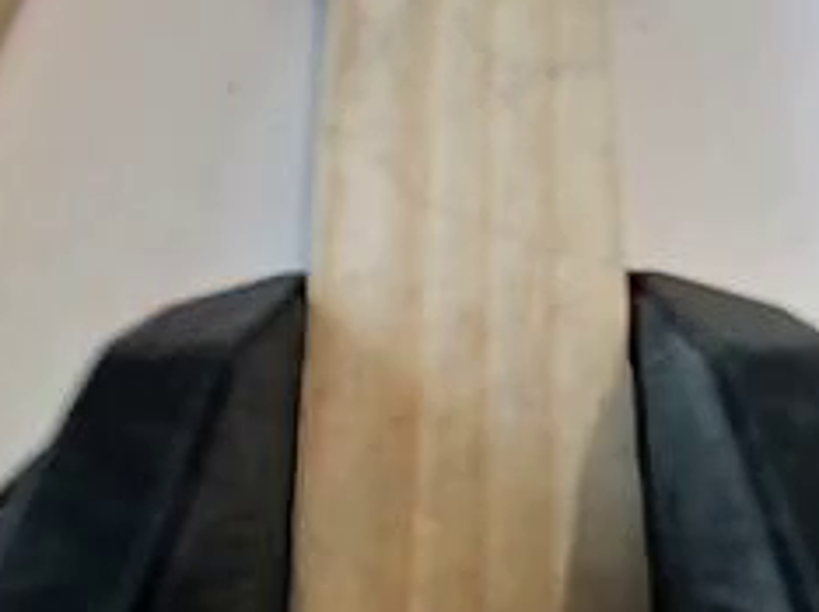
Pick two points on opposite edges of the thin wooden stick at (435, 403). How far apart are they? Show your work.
Real size ~ 2.7 cm
Edges: (302, 403), (631, 403)
Size in pixels = 631 - 302 = 329 px
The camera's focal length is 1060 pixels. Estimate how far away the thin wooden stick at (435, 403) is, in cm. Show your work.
Depth = focal length * real size / size in pixels = 1060 * 2.7 / 329 = 8.7 cm
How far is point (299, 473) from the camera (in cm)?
8.6
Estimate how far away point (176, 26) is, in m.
0.114
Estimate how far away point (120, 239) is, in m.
0.105
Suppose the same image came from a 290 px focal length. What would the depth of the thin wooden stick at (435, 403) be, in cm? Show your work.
Depth = focal length * real size / size in pixels = 290 * 2.7 / 329 = 2.4 cm
